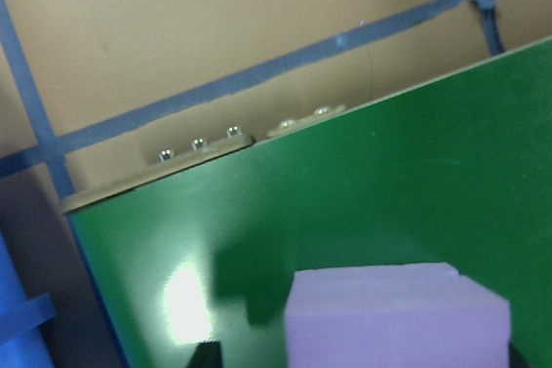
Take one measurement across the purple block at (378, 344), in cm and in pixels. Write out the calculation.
True size ≈ 6.1 cm
Edge pixels: (286, 344), (509, 344)
Size in pixels = 509 - 286 = 223 px
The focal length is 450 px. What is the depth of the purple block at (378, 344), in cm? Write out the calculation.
Distance = focal length * true size / size in pixels = 450 * 6.1 / 223 = 12.3 cm
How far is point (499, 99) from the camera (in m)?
0.168
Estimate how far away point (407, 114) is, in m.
0.169
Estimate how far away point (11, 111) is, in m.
0.240
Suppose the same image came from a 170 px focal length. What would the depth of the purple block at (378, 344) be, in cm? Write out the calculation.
Distance = focal length * true size / size in pixels = 170 * 6.1 / 223 = 4.7 cm
